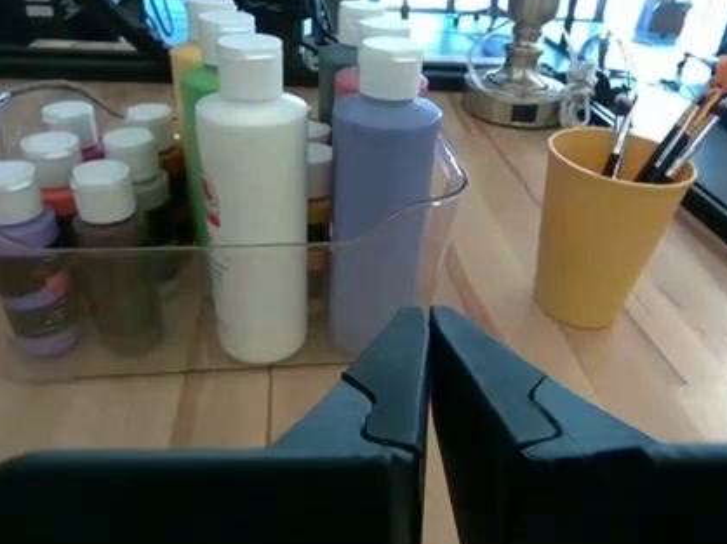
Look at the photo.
Q: If the two objects were slid sideways until they lined up along the camera's line of sight, which would be blocked from view, the tall white bottle at x=251, y=119 or the thin paintbrush at x=625, y=124? Format: JSON
A: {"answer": "the thin paintbrush"}
Q: To push the tall white bottle at x=251, y=119 closer to the thin paintbrush at x=625, y=124, which way in the camera image should the gripper shove it, left or right? Format: JSON
A: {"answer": "right"}
Q: If the lavender bottle at x=385, y=120 and the thin paintbrush at x=625, y=124 traded places, would the lavender bottle at x=385, y=120 end up to the right or left of the thin paintbrush at x=625, y=124? Format: JSON
A: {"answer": "right"}
Q: To widen the gap between the tall white bottle at x=251, y=119 and the lavender bottle at x=385, y=120 by nudging only the lavender bottle at x=385, y=120, which side of the lavender bottle at x=385, y=120 do you touch, left or right, in the camera's view? Format: JSON
A: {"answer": "left"}
